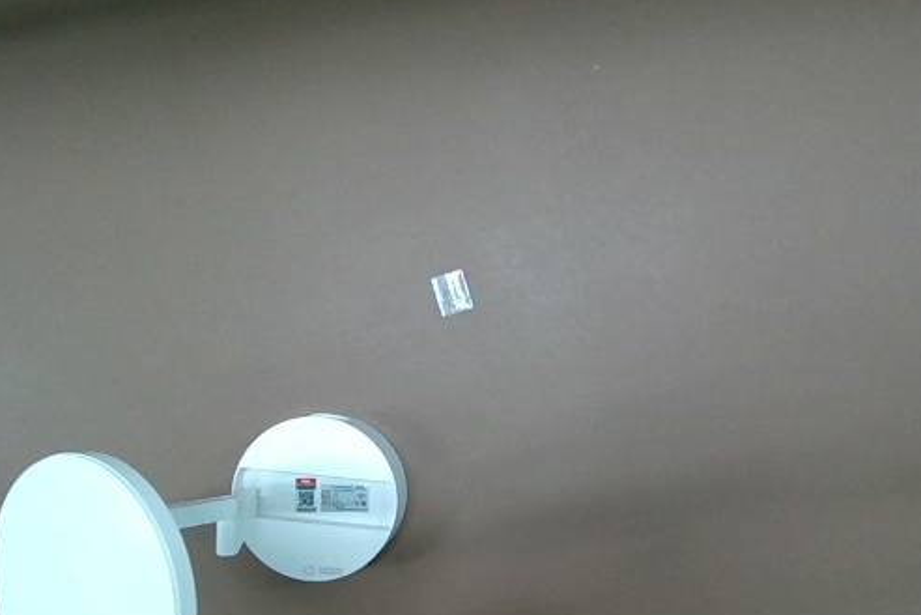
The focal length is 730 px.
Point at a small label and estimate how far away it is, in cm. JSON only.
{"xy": [337, 498], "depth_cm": 51.2}
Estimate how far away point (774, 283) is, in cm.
53.4
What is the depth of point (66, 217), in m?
0.533
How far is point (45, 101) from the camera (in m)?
0.528
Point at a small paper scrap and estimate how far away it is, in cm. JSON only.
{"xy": [453, 296], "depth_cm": 53.5}
